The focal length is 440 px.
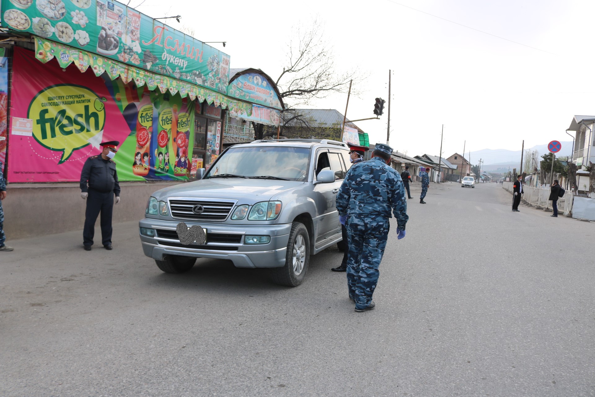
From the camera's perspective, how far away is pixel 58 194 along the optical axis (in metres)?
8.52

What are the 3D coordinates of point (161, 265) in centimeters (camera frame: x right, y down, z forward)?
(-177, 87, 577)

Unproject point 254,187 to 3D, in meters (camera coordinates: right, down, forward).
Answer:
(-0.53, -0.14, 5.48)

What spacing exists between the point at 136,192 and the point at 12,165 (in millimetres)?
3294

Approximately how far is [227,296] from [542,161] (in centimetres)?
4603

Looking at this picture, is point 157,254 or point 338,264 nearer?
point 157,254

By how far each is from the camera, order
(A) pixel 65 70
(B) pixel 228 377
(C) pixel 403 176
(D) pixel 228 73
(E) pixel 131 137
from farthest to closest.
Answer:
(C) pixel 403 176
(D) pixel 228 73
(E) pixel 131 137
(A) pixel 65 70
(B) pixel 228 377

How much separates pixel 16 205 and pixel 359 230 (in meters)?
6.27

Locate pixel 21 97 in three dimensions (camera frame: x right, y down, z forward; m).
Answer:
(-4.82, -1.77, 7.76)

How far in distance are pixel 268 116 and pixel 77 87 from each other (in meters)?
6.86

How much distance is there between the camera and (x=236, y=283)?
18.5 feet

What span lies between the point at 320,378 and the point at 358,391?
30 cm

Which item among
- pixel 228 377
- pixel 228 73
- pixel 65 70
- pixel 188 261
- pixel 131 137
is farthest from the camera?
pixel 228 73

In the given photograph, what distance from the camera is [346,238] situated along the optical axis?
21.9 ft

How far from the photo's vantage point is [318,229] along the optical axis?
240 inches

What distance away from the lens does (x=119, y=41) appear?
29.7 feet

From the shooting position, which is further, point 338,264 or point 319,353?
point 338,264

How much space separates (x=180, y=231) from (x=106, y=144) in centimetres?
328

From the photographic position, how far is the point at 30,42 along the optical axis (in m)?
7.34

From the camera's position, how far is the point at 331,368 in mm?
3328

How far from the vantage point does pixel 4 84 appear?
746 centimetres

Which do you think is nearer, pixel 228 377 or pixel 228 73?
pixel 228 377

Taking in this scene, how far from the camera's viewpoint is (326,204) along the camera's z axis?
639 centimetres
